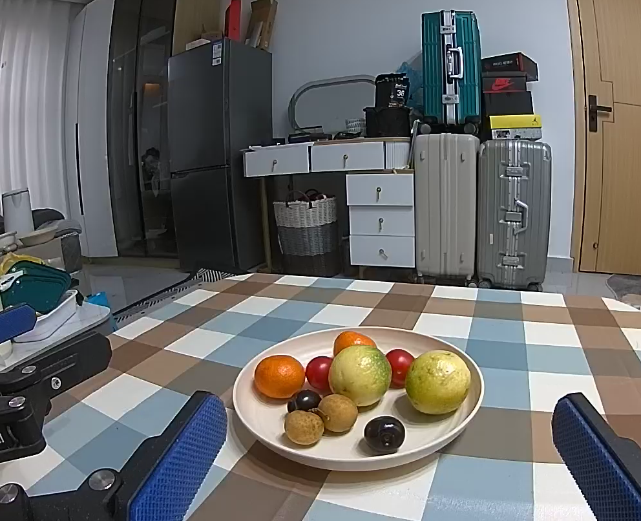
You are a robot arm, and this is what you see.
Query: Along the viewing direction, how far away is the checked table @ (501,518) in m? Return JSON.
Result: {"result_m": 0.17}
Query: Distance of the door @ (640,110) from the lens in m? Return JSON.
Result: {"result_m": 1.62}
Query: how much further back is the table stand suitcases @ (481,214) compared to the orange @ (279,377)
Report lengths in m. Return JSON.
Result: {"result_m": 1.44}
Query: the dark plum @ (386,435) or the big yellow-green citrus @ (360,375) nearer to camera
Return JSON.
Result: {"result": "dark plum"}
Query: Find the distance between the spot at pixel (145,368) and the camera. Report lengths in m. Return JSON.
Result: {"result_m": 0.39}
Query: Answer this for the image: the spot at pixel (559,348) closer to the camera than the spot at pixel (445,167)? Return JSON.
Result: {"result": true}
